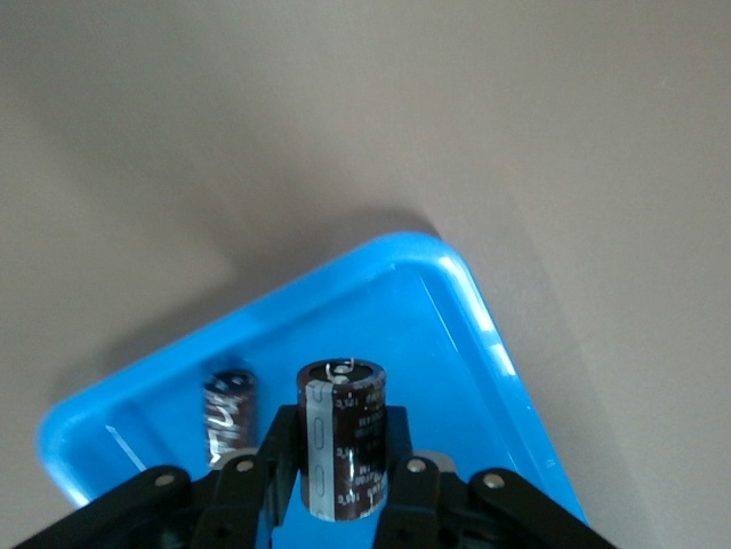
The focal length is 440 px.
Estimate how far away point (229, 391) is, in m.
0.24
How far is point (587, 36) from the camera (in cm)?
22.2
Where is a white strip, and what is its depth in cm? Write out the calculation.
Pixel: (321, 458)
Edges: (319, 381), (321, 517)
Size in pixels = √((321 − 319)² + (517 − 381)²) = 136 px
Real size ≈ 4.4 cm
Distance = focal length × real size ÷ size in pixels = 440 × 4.4 ÷ 136 = 14.2 cm
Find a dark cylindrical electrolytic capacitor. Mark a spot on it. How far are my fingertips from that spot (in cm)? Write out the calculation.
Where the fingertips would meet: pixel (341, 446), depth ≈ 16.4 cm
Dark cylindrical electrolytic capacitor: pixel (340, 391), depth ≈ 13.1 cm
Forward = object depth − fingertip depth = 13.1 − 16.4 = -3.3 cm
Right of the fingertips ≈ 0.2 cm
Down from the fingertips ≈ -2.9 cm
Distance = √(forward² + right² + down²) = √((-3.3)² + 0.2² + (-2.9)²) = 4.4 cm
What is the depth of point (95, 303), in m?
0.26
